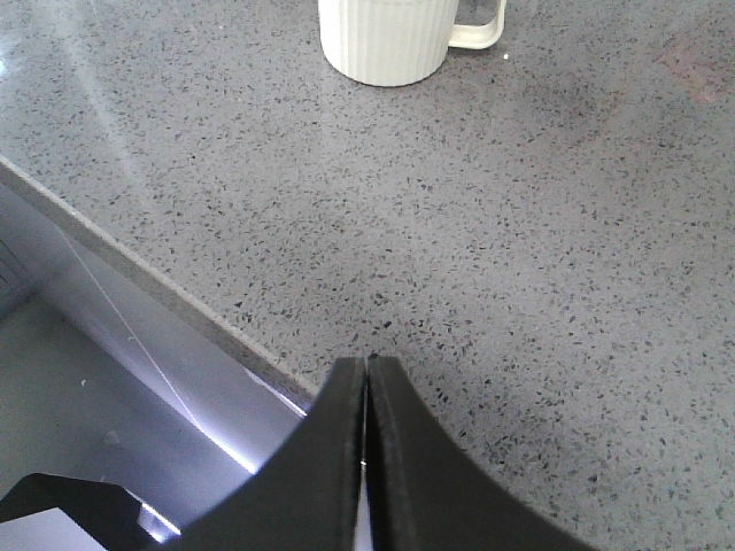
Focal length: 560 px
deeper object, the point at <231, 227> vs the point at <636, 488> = The point at <231, 227>.
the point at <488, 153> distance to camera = 30 cm.
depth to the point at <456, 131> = 31 cm.
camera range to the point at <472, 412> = 22 cm.
